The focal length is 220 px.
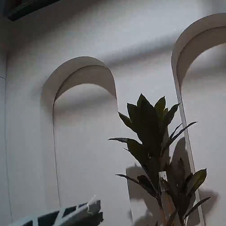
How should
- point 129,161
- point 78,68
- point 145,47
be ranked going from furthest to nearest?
point 78,68 > point 145,47 > point 129,161

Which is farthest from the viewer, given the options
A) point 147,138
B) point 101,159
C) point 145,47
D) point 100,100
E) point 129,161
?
point 100,100

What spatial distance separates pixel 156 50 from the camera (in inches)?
69.81

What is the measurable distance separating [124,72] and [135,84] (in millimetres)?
153

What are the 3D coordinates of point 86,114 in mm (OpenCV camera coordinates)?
(-255, 11, 2145)

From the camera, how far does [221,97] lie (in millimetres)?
1613

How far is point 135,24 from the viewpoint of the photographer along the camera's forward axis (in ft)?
6.33

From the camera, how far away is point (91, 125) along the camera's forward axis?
82.23 inches

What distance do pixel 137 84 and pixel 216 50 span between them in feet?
2.40

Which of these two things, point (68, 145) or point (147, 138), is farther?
point (68, 145)

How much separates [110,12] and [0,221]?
6.922 feet

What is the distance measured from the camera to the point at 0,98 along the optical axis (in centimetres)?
232.3

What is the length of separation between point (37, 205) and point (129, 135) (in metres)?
1.02

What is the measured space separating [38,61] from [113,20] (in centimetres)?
83.6

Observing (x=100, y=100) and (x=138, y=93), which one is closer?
(x=138, y=93)

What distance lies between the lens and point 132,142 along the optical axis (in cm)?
136.1

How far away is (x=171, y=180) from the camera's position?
4.427ft

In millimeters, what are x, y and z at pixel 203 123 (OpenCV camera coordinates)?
(699, 65, 1632)

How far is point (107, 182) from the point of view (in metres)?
1.87

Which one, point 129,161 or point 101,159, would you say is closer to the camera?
point 129,161

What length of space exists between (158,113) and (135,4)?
45.86 inches

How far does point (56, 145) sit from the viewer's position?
7.295 feet

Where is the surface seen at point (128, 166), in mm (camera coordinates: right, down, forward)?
(96, 395, 1649)
